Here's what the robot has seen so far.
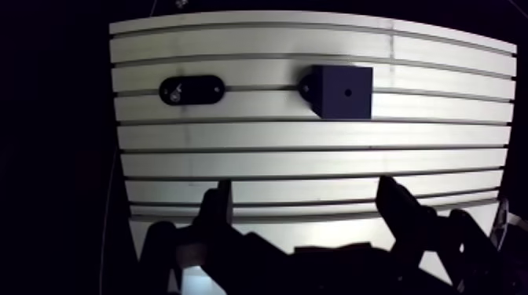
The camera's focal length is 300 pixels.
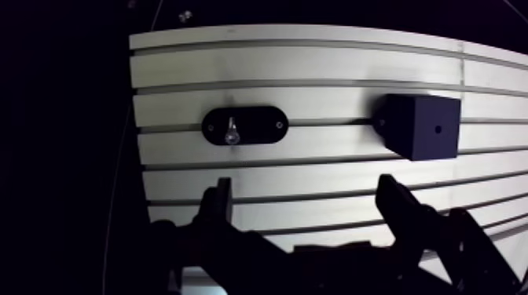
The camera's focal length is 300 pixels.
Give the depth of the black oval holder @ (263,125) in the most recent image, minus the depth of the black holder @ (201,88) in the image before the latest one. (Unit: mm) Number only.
-94
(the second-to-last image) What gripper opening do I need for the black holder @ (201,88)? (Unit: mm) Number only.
46
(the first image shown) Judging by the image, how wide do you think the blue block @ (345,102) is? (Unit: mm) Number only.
75
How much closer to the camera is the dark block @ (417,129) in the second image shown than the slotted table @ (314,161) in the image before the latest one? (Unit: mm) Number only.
192
